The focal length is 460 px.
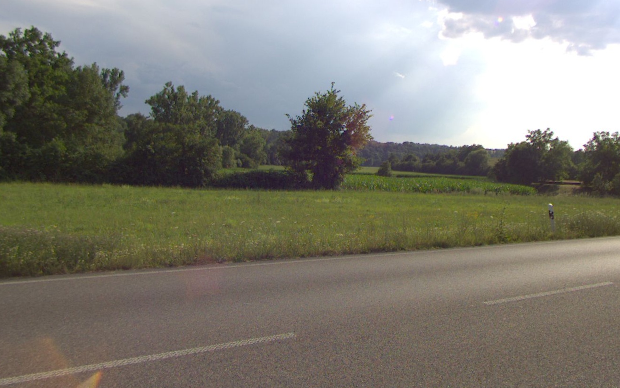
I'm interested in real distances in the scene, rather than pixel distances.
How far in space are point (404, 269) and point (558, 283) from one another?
2.36 metres

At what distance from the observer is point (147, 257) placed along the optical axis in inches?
324

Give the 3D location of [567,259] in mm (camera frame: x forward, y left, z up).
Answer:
(9530, -5263, -1294)

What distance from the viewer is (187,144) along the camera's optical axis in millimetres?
39008

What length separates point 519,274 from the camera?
25.6 feet

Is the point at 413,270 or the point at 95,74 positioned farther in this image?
the point at 95,74

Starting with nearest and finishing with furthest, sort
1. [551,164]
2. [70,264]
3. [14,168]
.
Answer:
[70,264]
[14,168]
[551,164]

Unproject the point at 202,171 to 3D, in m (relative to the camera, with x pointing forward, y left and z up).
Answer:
(39.11, 9.09, 1.83)

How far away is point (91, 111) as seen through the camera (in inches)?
1545

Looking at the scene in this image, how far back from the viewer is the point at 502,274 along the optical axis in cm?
787

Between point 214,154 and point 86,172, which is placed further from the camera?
point 214,154

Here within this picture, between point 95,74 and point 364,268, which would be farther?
point 95,74

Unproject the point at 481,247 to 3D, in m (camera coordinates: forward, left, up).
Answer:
(10.95, -4.02, -1.21)

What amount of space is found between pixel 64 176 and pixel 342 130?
76.8ft

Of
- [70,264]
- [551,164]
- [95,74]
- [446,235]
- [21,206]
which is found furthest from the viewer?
[551,164]

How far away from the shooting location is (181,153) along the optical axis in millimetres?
38653

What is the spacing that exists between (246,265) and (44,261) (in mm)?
3150

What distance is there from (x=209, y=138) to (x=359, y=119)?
13.3m

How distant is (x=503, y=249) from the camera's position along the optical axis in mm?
10928

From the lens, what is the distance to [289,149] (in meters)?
42.6

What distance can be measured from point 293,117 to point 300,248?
34.4 meters

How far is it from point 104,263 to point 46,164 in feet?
107

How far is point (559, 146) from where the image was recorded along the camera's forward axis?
246ft
